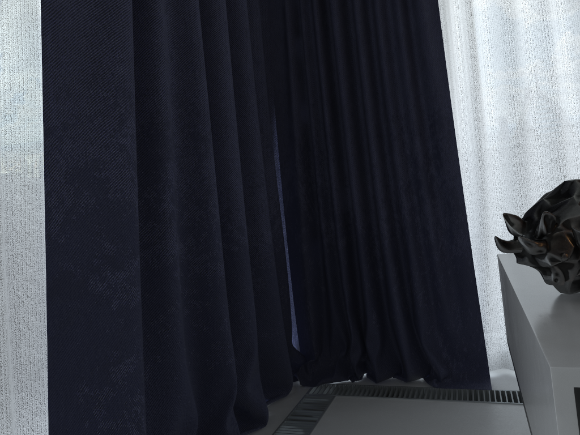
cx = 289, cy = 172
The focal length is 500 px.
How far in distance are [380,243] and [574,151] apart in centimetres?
75

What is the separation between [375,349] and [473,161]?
0.77 metres

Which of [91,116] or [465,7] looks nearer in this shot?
[91,116]

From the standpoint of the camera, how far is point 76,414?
91 centimetres

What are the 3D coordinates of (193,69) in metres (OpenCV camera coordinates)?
(-0.26, -0.28, 1.35)

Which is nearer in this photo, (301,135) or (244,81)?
(244,81)

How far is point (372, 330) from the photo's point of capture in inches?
71.2

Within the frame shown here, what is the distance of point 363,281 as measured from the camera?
1815mm

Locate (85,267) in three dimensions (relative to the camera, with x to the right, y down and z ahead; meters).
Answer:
(-0.39, 0.18, 0.95)

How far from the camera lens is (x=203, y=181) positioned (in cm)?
133

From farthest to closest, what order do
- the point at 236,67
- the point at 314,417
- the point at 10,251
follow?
the point at 236,67 > the point at 314,417 > the point at 10,251

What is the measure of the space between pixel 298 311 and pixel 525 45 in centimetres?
131

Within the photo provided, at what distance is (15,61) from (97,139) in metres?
0.20

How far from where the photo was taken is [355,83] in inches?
76.9

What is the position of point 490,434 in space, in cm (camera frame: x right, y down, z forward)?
(54, 71, 135)

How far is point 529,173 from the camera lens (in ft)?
5.79

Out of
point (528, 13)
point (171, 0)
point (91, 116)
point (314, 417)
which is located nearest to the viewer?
point (91, 116)

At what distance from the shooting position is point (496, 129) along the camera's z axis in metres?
1.85

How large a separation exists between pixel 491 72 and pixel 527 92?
15cm

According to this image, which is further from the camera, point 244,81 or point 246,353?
point 244,81

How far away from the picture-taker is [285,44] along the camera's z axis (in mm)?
2019

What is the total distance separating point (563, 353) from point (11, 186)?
86cm

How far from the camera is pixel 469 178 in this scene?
73.5 inches
